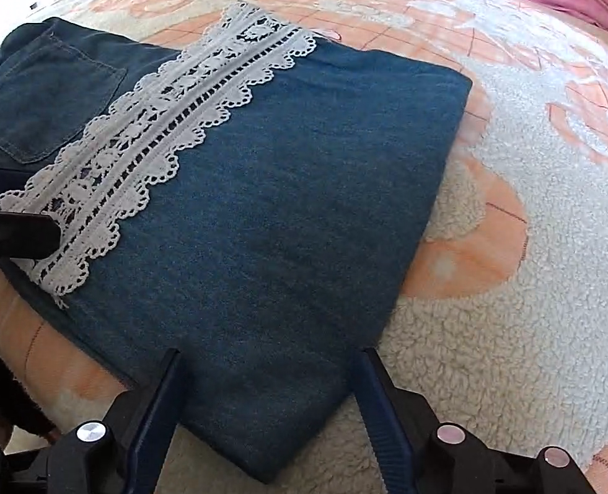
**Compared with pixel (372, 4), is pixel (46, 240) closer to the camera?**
yes

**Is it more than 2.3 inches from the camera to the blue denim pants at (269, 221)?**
yes

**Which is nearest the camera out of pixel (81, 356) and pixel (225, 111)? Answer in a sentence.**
Of pixel (81, 356) and pixel (225, 111), the lower depth value goes to pixel (81, 356).

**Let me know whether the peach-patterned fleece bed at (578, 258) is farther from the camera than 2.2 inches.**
yes

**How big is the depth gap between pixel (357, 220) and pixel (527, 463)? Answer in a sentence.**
The depth gap between pixel (527, 463) and the farther pixel (357, 220) is 3 inches.

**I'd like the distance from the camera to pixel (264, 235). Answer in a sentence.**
Measured from the camera, pixel (264, 235) is 5 inches away.

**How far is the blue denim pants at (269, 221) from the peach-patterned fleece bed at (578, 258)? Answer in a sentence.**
distance from the blue denim pants at (269, 221) to the peach-patterned fleece bed at (578, 258) is roughly 5 inches

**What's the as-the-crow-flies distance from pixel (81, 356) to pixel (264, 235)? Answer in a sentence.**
A string stretched from pixel (81, 356) to pixel (264, 235) would measure 3 inches.

